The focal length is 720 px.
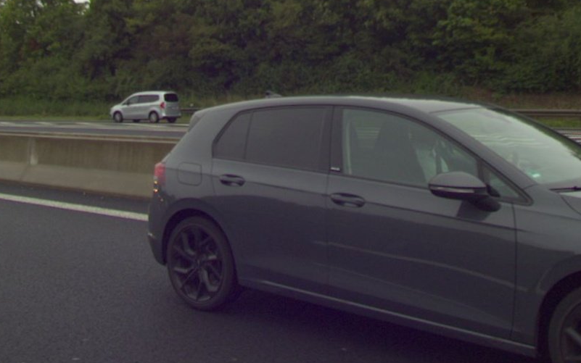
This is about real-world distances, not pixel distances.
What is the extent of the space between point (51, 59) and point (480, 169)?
206ft

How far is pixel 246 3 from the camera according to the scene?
47.8m

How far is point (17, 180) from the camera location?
11.8m

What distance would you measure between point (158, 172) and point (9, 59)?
6241cm

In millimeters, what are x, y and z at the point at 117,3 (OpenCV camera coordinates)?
(-13475, -13439, 54359)

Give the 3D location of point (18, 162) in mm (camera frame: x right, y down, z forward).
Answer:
(-4624, -291, 11986)

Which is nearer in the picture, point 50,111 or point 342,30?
point 342,30

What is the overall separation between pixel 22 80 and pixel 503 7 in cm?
3801

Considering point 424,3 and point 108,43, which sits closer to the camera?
point 424,3

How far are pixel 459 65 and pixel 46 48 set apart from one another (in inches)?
1401

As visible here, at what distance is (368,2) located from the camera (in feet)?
141

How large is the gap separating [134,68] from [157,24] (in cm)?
531

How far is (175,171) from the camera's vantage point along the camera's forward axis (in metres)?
5.01

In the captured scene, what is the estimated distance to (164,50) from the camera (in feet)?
162

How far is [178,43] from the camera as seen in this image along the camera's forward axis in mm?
51200

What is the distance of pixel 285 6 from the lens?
148 ft

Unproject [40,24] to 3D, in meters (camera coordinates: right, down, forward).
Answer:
(-21.22, -12.83, 59.00)

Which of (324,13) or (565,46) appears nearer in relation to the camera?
(565,46)

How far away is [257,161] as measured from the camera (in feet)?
18.1

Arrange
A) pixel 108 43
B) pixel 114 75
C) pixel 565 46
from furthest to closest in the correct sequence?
pixel 114 75 > pixel 108 43 > pixel 565 46

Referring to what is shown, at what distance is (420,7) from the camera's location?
136 feet

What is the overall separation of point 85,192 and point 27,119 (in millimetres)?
48392

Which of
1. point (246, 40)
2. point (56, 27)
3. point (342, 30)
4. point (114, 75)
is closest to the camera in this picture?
point (342, 30)
